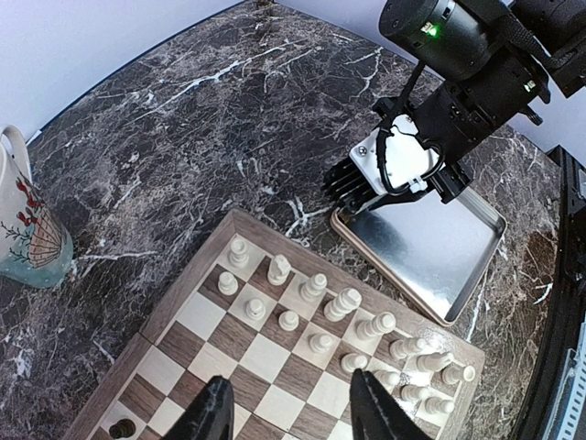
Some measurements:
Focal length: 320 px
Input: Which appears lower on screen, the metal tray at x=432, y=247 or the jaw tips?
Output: the jaw tips
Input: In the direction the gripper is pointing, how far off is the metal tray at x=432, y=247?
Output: 8.6 in
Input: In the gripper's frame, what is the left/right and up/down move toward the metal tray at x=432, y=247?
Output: right 6.2 in, then down 2.7 in
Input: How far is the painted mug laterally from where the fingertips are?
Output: left 8.3 in
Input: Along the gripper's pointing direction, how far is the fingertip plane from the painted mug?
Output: 4.6 in
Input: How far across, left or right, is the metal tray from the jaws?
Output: right 6.2 in
